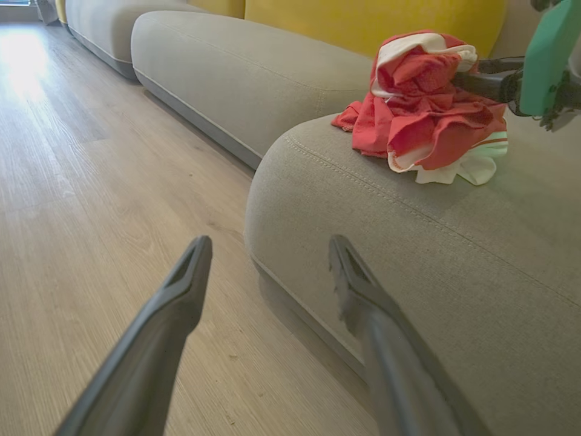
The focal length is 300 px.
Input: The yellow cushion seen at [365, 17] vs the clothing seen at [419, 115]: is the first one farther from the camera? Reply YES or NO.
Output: YES
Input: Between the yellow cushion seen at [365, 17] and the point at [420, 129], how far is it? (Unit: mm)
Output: I get 1023mm.
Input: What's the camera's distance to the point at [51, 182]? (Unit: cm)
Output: I'd say 77.0cm.
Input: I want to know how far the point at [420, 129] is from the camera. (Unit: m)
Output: It's about 0.305m away.
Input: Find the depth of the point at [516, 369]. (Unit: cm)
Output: Close to 28.0cm.
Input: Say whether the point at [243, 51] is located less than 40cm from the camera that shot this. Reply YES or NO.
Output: NO
